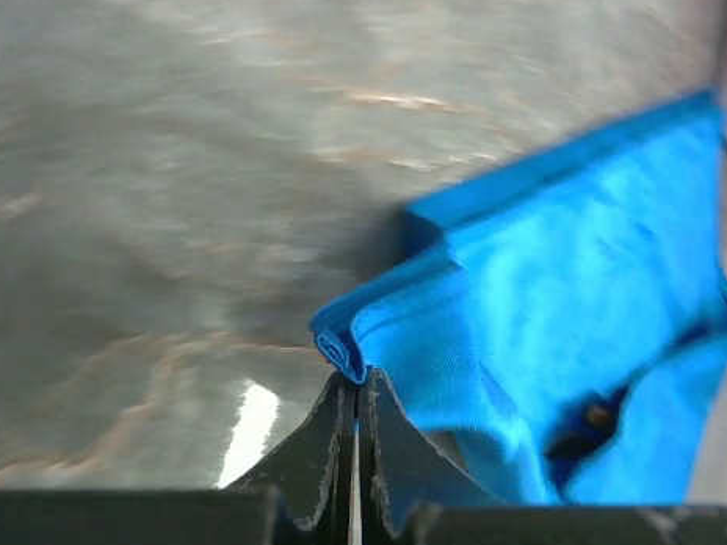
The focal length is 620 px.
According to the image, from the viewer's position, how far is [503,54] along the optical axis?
26.0 cm

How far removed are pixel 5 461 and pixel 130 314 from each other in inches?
1.67

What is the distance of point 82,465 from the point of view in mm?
144

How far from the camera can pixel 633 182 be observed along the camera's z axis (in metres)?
0.35

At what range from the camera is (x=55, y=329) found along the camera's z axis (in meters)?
0.14

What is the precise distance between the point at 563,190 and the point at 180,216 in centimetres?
19.3

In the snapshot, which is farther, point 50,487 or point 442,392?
point 442,392

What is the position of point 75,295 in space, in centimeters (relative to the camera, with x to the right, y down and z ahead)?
(-6.7, 0.5, 14.2)

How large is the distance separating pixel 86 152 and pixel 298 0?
8.0 cm

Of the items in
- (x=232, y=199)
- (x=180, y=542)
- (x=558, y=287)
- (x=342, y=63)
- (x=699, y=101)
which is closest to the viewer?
(x=180, y=542)

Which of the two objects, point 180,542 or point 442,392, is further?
point 442,392

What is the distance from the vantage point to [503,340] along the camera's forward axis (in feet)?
0.88

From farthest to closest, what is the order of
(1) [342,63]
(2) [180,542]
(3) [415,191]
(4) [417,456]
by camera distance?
(3) [415,191] → (1) [342,63] → (4) [417,456] → (2) [180,542]

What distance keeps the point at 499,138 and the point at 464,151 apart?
0.081 feet

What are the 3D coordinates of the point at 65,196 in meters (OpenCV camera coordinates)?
(-0.068, -0.017, 0.140)

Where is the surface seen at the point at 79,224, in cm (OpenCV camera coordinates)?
(-6.6, -1.1, 14.2)

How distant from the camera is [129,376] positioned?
152 millimetres

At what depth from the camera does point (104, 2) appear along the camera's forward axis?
0.14 m

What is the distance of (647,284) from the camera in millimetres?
381

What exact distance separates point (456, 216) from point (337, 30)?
0.265 ft

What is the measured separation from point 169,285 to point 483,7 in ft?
0.56

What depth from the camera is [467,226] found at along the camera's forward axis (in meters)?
0.24
